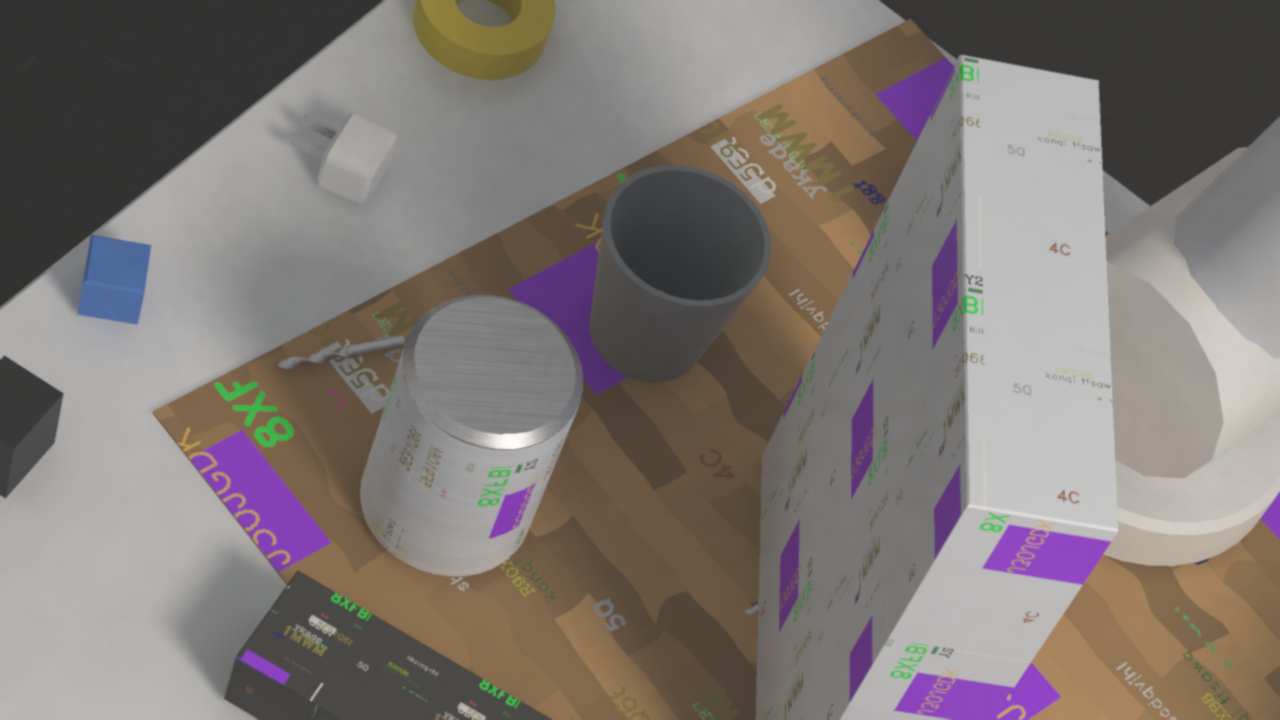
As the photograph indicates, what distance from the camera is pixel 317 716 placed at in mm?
1386

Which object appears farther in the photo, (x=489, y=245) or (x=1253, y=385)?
(x=489, y=245)

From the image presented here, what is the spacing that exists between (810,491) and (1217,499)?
214 millimetres

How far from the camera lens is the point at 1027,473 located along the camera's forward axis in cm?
120.9

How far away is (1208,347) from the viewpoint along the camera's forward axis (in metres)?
1.44

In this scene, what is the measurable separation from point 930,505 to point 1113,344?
26.1cm

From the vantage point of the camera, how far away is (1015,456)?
3.976ft

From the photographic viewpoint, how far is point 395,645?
4.599 ft

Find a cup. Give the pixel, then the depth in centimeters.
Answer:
[677, 256], 155.8 centimeters

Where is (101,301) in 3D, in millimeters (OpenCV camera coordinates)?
(-230, -25, 1490)

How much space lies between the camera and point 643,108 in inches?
64.50

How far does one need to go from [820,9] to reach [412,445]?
402 mm

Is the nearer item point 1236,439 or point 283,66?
point 1236,439

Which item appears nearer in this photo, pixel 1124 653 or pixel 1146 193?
pixel 1124 653

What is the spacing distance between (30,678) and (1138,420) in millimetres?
477

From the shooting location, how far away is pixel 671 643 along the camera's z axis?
1477mm

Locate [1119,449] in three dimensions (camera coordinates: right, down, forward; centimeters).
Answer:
(20.7, 3.9, 150.9)

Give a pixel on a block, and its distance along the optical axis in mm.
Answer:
(114, 279), 1484 mm

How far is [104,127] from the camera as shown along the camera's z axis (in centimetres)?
241.3
